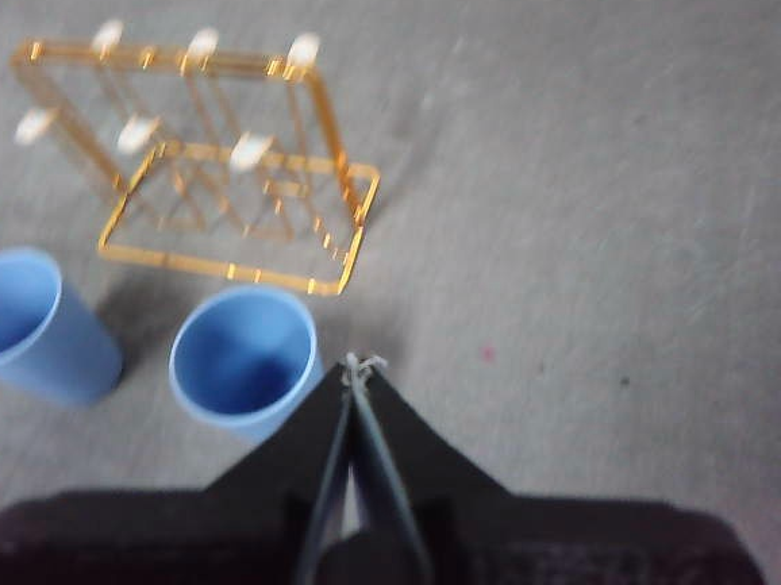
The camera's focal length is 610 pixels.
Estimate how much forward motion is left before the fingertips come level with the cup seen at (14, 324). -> 28.6 centimetres
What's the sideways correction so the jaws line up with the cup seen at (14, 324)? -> 24.6 centimetres to the left
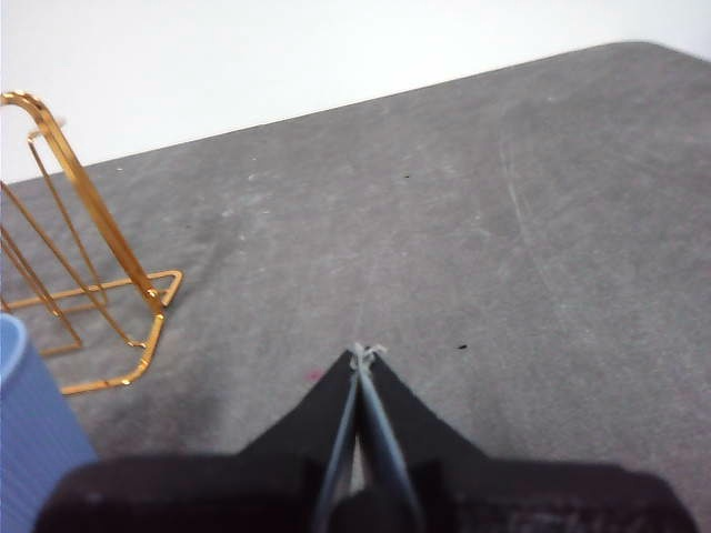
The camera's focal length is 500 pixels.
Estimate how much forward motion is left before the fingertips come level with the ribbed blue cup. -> 5.8 centimetres
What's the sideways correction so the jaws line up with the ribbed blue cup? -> 12.9 centimetres to the left
